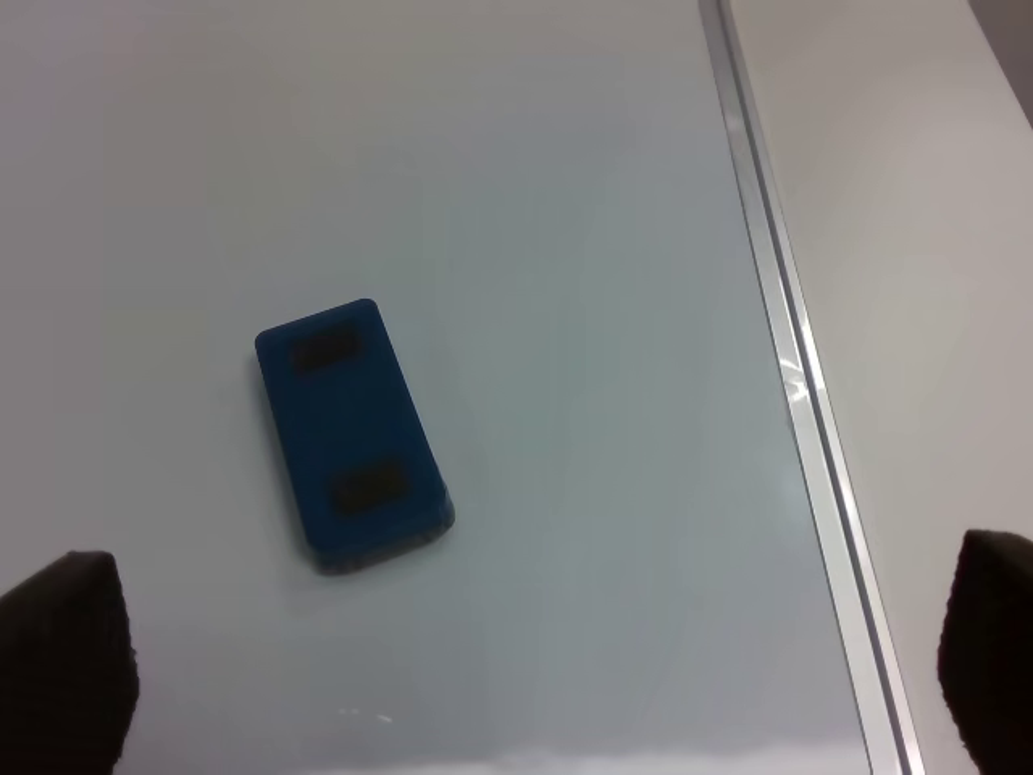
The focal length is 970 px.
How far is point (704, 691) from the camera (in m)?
0.345
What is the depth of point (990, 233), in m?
0.467
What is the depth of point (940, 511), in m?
0.381
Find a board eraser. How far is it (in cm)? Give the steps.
Pixel: (351, 433)
Endpoints: (284, 460), (415, 411)
Apparent span = √((415 - 284)² + (460 - 411)²) = 140 px
Actual span ≈ 5.5 cm
Distance from the camera = focal length × actual span / apparent span = 970 × 5.5 / 140 = 38.1 cm
